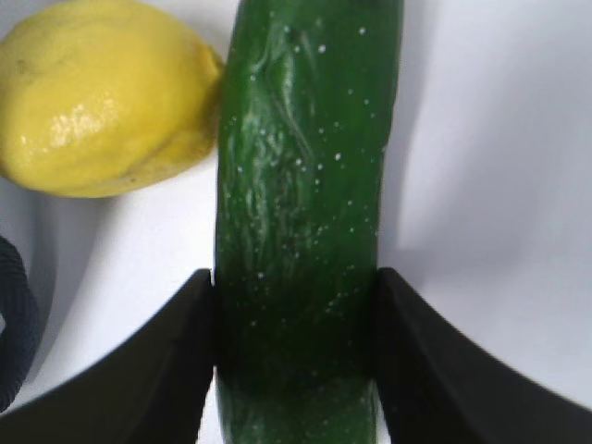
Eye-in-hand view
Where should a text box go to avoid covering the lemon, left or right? Right.
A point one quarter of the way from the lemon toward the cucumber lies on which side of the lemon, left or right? Right.
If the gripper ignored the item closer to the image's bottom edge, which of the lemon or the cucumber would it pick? The lemon.
